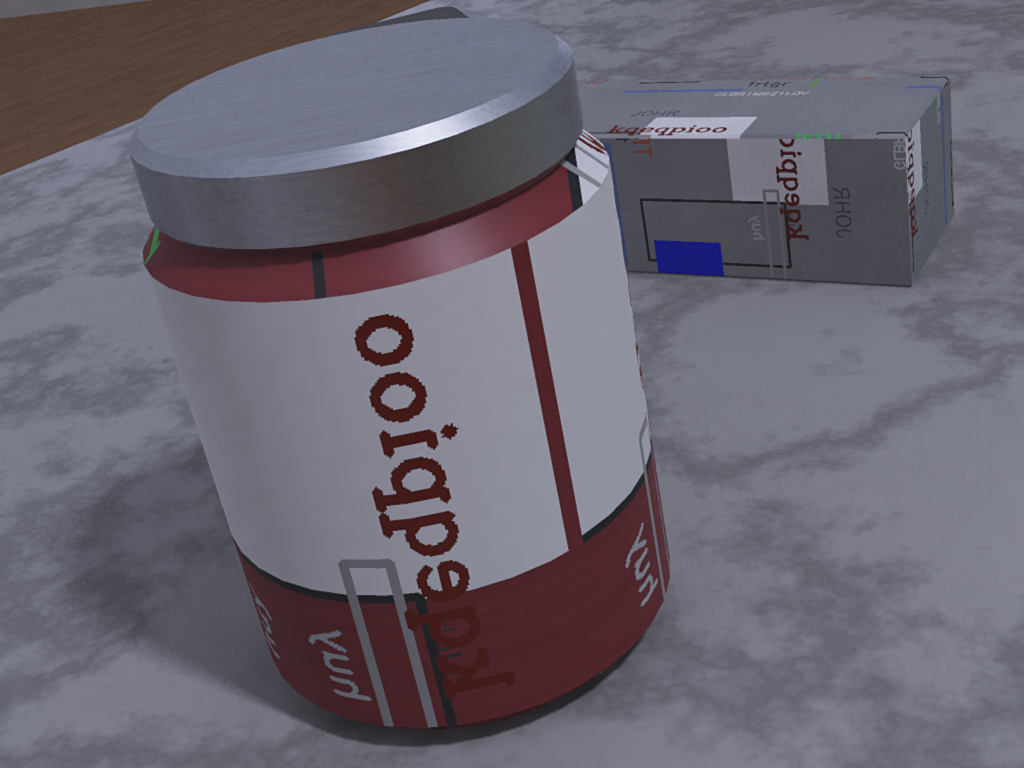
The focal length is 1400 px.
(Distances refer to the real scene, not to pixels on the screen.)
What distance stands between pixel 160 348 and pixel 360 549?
0.211 metres

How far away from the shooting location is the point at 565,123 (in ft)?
0.704

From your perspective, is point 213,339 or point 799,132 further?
point 799,132

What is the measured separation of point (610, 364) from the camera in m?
0.228

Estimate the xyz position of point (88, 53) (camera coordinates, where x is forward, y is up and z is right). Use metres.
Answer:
(3.920, 0.923, -1.182)

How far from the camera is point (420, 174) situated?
0.197m

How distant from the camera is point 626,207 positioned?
0.392m

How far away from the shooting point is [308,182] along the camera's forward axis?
195 mm

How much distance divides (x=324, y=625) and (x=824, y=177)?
19.1 centimetres

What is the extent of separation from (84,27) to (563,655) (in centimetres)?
438.3

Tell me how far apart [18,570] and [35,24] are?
14.839 ft

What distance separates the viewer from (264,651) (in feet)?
0.902

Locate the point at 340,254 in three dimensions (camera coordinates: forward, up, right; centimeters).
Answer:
(20.2, 1.9, -2.5)

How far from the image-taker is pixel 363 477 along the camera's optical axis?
21.5 centimetres

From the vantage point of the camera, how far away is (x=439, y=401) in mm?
209

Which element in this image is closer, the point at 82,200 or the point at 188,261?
the point at 188,261

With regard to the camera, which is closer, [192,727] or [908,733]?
[908,733]
